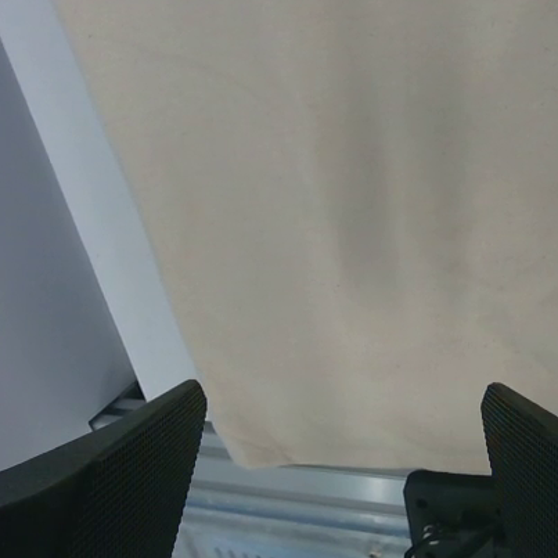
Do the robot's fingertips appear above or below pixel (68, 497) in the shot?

above

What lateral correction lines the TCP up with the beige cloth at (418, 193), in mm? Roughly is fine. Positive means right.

+29

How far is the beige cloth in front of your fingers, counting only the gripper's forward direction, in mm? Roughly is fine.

93

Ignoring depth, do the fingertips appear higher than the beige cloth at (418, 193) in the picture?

no

